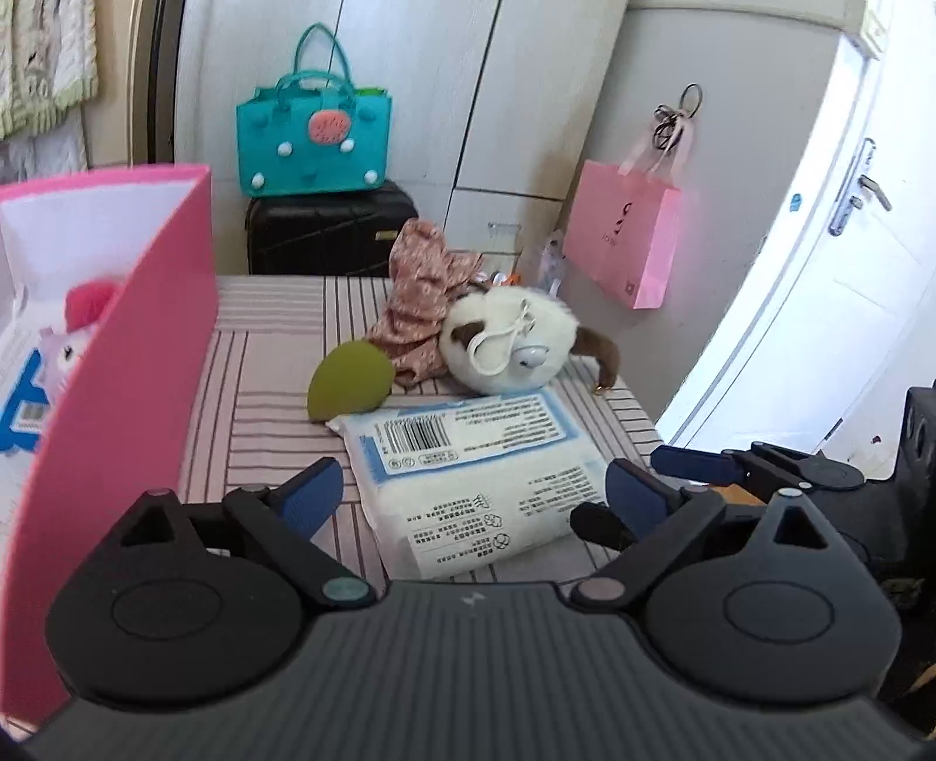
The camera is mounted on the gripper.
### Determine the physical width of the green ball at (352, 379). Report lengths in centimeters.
5 cm

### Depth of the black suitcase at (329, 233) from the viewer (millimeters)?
800 mm

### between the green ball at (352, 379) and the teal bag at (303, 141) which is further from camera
the teal bag

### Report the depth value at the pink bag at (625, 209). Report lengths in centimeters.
86 cm

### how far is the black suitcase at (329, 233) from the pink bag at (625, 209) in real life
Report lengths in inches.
24 in

